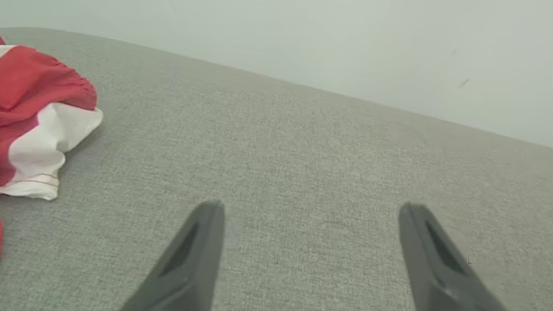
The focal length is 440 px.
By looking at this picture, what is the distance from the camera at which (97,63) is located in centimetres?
39.9

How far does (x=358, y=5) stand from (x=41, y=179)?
0.489 meters

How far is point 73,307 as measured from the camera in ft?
0.606

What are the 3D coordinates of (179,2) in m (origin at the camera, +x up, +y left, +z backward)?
(0.208, 0.129, -0.619)

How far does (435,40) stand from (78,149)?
0.506 m

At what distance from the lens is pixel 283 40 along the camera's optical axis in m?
0.630

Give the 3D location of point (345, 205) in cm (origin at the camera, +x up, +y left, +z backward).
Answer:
(-3.1, -4.5, -27.3)

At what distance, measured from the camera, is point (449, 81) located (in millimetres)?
635

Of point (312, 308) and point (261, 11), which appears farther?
point (261, 11)

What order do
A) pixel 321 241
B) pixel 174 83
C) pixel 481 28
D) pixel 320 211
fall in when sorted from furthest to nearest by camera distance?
pixel 481 28 → pixel 174 83 → pixel 320 211 → pixel 321 241

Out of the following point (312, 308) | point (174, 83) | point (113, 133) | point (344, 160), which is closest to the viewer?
point (312, 308)

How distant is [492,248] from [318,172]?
0.402 feet

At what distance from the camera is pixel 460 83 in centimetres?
63.5

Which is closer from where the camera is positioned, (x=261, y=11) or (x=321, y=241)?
(x=321, y=241)

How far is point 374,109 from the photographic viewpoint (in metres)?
0.446

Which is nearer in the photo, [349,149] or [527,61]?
[349,149]

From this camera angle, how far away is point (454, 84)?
2.085ft

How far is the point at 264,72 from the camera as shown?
0.652 m

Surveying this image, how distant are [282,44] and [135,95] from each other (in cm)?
32.4

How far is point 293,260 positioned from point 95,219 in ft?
0.348

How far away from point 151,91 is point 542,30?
533 millimetres

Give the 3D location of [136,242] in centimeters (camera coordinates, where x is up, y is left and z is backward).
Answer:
(-4.4, 7.0, -21.8)

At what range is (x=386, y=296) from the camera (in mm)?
217
